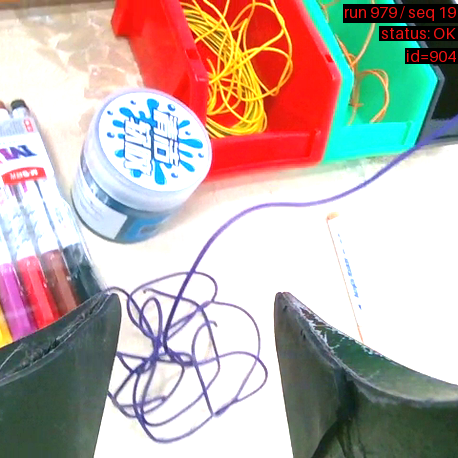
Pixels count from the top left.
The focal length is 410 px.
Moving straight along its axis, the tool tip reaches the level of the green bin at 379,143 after 21.2 cm.
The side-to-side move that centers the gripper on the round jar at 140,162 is 2.9 cm left.
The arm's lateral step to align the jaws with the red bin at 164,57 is 2.6 cm left.
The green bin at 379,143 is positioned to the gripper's right.
